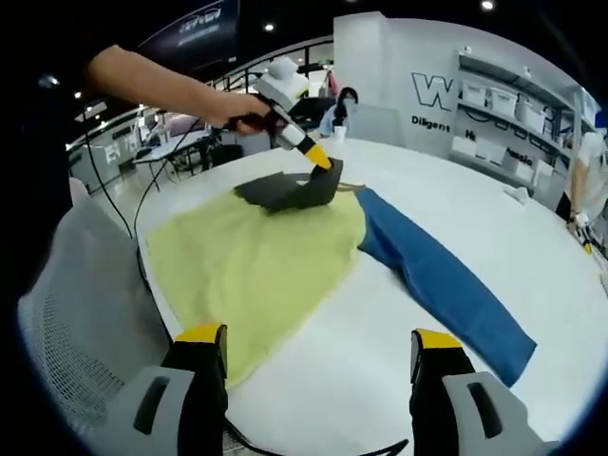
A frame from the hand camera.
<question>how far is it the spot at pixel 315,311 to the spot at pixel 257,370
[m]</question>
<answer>0.084 meters.</answer>
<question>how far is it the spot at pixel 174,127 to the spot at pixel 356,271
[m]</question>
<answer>1.057 meters.</answer>
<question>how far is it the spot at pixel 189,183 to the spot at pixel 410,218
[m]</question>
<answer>0.634 meters.</answer>
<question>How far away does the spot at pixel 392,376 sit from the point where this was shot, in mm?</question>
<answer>133 millimeters.</answer>
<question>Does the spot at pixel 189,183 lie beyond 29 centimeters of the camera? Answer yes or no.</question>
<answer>Yes.</answer>
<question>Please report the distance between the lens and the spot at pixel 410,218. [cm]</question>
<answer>34.4 centimeters.</answer>
